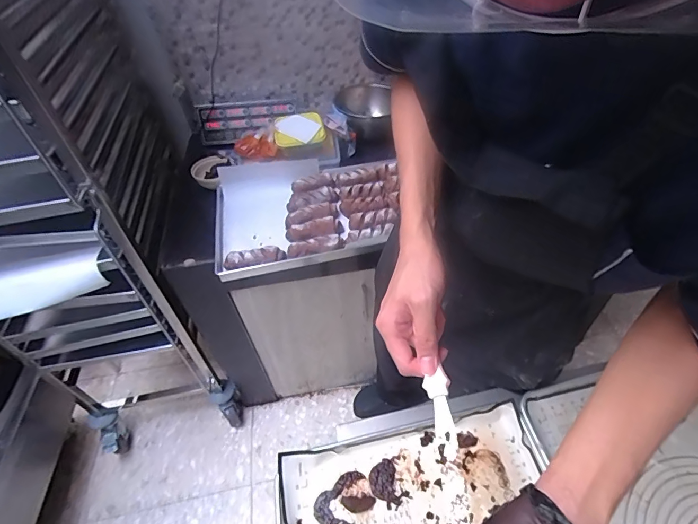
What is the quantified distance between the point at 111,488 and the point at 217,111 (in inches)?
44.41

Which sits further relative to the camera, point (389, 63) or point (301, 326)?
point (301, 326)

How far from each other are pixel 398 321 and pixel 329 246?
50.0 centimetres

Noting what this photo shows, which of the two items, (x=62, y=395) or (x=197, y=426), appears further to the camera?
(x=197, y=426)

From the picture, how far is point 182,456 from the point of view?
1.298 metres

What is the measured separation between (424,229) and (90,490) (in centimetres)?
134.5

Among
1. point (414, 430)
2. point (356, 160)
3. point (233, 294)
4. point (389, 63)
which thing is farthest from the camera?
point (356, 160)

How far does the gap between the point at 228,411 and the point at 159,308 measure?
1.640 feet

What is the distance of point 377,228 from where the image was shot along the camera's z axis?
0.906 meters

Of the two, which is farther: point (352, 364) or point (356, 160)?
point (352, 364)

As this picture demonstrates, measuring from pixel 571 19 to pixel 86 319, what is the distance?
41.89 inches

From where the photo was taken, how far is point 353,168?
1.069 meters

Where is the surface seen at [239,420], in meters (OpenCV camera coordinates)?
(-0.351, 0.524, 1.359)

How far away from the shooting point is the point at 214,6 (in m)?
1.060

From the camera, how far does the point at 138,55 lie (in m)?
1.101

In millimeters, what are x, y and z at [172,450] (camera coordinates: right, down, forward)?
(-541, 590, 1310)

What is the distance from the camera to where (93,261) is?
86.4 cm

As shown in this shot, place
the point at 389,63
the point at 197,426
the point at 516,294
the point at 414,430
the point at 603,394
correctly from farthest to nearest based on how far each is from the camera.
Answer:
1. the point at 197,426
2. the point at 414,430
3. the point at 516,294
4. the point at 389,63
5. the point at 603,394

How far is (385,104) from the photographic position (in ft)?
4.021

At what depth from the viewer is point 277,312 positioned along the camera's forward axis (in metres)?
1.120

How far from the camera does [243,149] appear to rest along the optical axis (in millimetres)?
1071

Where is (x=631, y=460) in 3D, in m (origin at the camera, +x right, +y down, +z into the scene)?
(0.242, 0.170, 0.312)

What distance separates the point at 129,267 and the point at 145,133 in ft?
1.360
